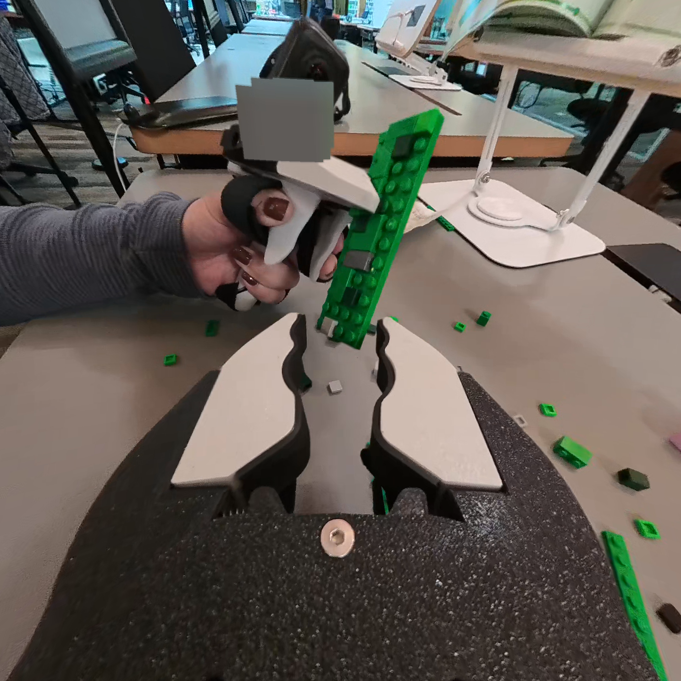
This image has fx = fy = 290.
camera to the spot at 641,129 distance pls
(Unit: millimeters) 1634
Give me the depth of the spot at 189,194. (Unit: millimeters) 396
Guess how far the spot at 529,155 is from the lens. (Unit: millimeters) 529
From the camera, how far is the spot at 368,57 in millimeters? 1221
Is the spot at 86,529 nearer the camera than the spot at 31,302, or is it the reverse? spot at 86,529
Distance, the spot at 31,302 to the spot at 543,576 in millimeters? 329
